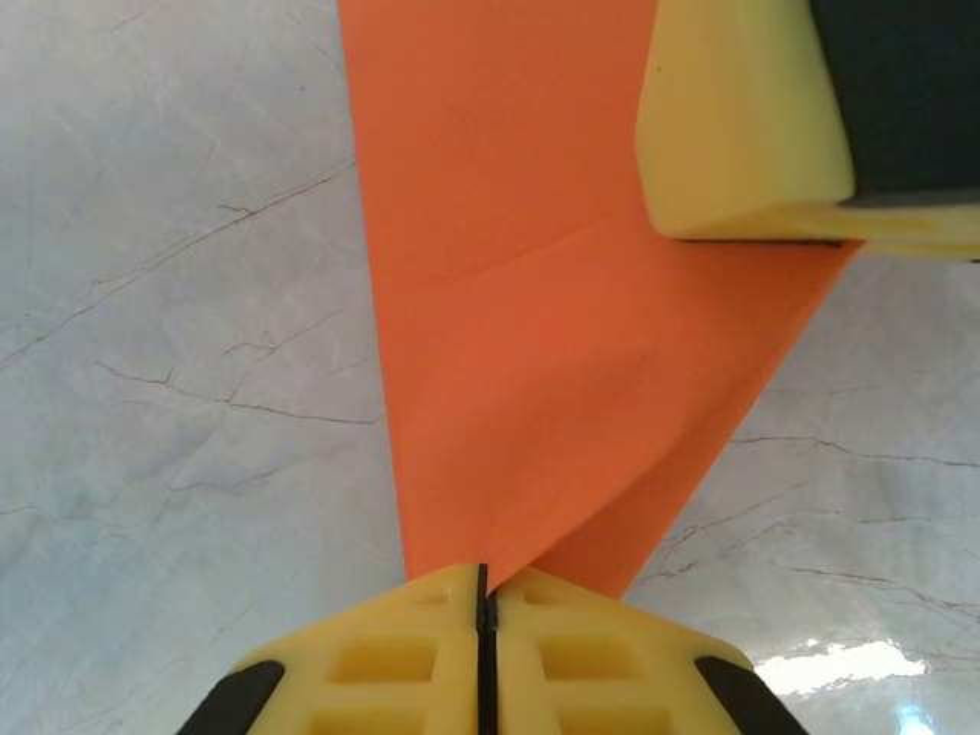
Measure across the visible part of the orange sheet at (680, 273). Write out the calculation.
Real span ≈ 9.0 cm
Endpoints: (377, 309), (848, 254)
Span in pixels = sqrt((848 - 377)^2 + (309 - 254)^2) = 474 px
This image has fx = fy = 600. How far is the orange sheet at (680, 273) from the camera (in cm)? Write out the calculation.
Distance from the camera = focal length * real span / span in pixels = 600 * 9.0 / 474 = 11.4 cm
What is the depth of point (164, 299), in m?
0.126
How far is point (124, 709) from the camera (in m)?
0.121
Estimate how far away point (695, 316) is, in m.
0.113
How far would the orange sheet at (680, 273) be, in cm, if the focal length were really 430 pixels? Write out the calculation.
Distance from the camera = focal length * real span / span in pixels = 430 * 9.0 / 474 = 8.2 cm
